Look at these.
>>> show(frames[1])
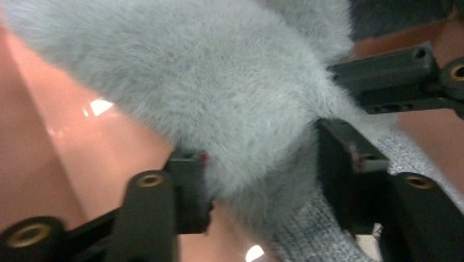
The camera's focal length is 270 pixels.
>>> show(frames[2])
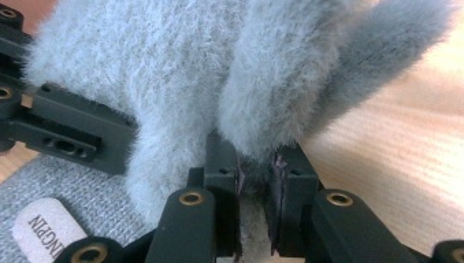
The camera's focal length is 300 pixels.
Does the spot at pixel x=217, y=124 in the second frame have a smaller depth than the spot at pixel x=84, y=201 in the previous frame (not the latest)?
Yep
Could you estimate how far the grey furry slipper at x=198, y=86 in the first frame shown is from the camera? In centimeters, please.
Approx. 8.1 cm
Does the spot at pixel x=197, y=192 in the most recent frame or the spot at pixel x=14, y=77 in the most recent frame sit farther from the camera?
The spot at pixel x=14, y=77 in the most recent frame
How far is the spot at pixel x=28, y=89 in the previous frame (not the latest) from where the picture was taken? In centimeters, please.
Approx. 15.2 cm
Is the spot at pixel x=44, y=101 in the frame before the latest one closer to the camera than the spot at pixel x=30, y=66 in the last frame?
Nope
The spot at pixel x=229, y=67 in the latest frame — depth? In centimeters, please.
Approx. 8.5 cm
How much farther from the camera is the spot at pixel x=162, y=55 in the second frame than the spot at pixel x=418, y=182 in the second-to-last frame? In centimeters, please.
3.1 cm
